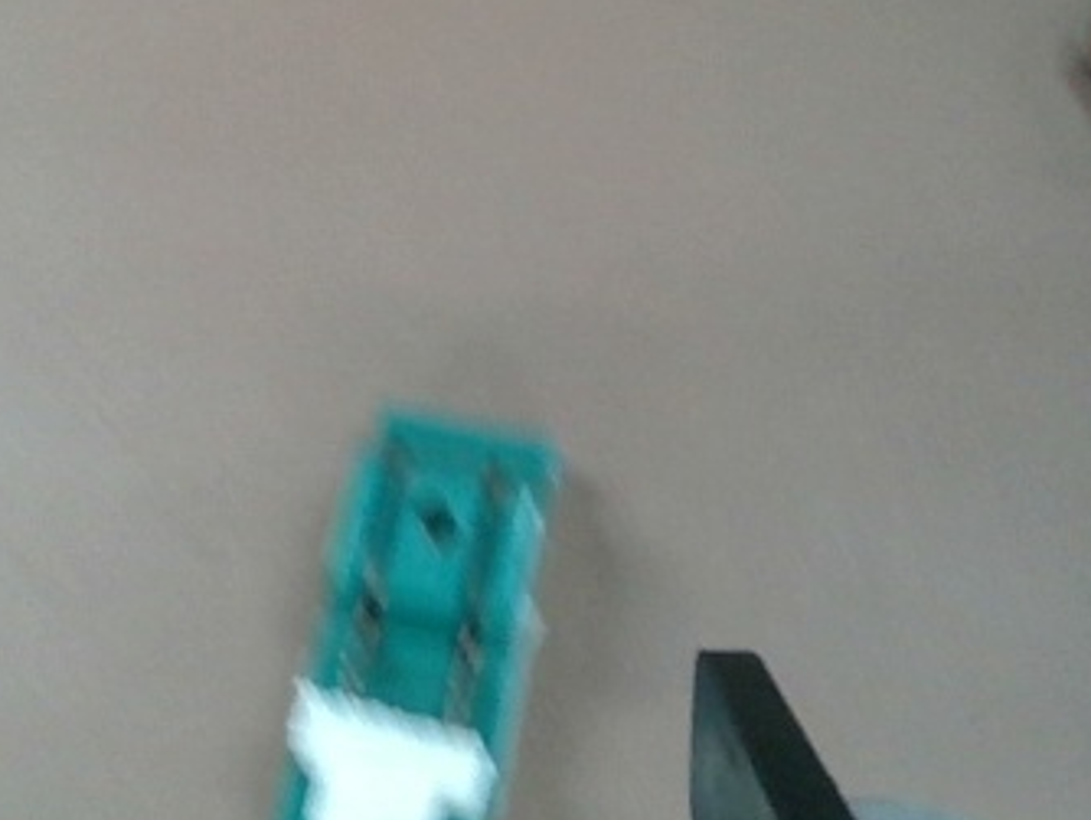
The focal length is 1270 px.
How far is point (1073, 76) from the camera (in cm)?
34.9
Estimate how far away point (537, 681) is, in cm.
29.7
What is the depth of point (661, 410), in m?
0.321
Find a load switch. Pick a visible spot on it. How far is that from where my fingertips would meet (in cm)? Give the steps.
Where the fingertips would meet: at (319, 721), depth ≈ 16.4 cm
Load switch: at (423, 655), depth ≈ 26.6 cm
Ahead = object depth - fingertip depth = 26.6 - 16.4 = 10.2 cm
Right of the fingertips ≈ 1.5 cm
Down from the fingertips ≈ 2.4 cm
Total distance = √(ahead² + right² + down²) = √(10.2² + 1.5² + 2.4²) = 10.6 cm
